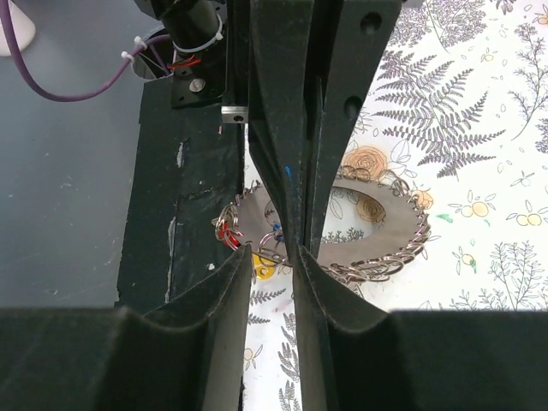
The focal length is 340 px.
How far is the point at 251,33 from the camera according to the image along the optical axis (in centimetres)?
12.7

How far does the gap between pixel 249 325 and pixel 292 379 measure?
0.171 feet

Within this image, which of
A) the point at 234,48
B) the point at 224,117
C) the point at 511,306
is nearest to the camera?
the point at 234,48

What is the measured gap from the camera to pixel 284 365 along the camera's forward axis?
0.25 m

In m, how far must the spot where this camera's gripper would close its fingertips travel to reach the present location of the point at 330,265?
0.10

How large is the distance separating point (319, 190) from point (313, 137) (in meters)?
0.02

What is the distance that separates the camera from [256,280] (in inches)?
11.26

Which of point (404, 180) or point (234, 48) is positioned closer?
point (234, 48)

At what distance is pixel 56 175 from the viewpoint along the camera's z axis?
1.300 ft

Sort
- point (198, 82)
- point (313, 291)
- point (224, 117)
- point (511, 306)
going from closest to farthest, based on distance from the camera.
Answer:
point (313, 291) < point (224, 117) < point (511, 306) < point (198, 82)

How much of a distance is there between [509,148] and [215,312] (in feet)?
0.98

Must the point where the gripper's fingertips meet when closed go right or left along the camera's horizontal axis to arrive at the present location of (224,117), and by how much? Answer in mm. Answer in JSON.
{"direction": "left", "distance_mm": 27}

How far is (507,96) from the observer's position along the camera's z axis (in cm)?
29.4

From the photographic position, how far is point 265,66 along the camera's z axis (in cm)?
13.0

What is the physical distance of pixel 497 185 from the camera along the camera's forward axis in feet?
0.88

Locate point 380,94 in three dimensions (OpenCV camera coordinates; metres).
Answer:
(0.104, -0.112, 0.327)

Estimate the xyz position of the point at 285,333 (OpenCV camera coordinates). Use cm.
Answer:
(0.9, 9.7, 26.3)

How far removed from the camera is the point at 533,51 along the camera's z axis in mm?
304

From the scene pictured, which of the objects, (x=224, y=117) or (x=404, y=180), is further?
(x=404, y=180)

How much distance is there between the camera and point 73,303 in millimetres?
322

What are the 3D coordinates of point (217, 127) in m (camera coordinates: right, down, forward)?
(-0.062, -0.089, 0.366)

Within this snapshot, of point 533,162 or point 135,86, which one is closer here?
point 533,162

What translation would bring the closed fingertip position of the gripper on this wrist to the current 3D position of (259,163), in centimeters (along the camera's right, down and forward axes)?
(-0.7, -4.5, 4.1)

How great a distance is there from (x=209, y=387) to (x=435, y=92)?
13.07 inches

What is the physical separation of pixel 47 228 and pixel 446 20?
0.48 m

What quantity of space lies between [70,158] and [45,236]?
99 millimetres

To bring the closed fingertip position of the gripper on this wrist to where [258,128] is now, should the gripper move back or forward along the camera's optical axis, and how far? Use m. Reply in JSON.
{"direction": "forward", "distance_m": 0.029}
